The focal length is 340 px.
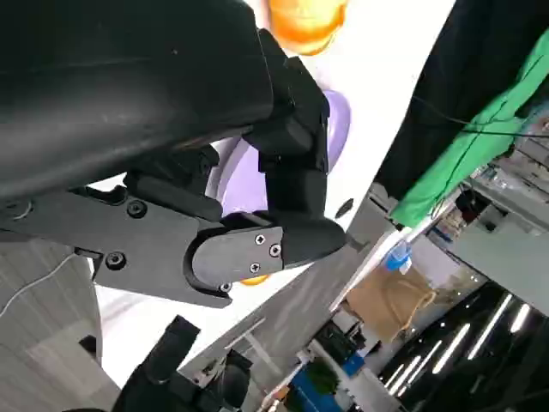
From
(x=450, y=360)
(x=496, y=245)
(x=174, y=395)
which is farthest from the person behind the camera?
(x=450, y=360)

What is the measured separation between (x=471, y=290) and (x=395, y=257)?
16.861ft

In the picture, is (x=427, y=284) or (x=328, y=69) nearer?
(x=328, y=69)

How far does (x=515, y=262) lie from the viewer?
110.2cm

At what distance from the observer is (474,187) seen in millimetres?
1302

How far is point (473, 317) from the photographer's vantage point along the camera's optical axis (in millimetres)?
5025

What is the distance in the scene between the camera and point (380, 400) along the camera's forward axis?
5.211 m

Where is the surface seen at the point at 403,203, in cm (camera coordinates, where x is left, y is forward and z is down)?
(-32.6, 88.4, -0.9)

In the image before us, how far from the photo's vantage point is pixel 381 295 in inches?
51.61

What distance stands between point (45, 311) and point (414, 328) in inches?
224.66

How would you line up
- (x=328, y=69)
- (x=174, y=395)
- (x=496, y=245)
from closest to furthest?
(x=174, y=395), (x=328, y=69), (x=496, y=245)

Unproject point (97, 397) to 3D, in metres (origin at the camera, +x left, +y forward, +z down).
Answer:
(1.109, 2.037, 1.167)

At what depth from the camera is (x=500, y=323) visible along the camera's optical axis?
4.470 meters

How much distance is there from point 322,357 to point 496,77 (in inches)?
234.85

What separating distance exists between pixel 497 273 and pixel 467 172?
355mm

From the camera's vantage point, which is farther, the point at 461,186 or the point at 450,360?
the point at 450,360

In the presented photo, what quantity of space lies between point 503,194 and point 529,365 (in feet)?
10.783

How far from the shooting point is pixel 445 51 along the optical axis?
2.215 feet

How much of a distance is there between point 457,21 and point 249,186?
1.856 feet

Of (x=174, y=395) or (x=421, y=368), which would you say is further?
(x=421, y=368)

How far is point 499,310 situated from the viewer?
4481mm

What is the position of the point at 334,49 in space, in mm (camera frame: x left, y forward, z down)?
(-52, 317, -150)

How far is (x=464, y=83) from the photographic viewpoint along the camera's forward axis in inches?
26.57
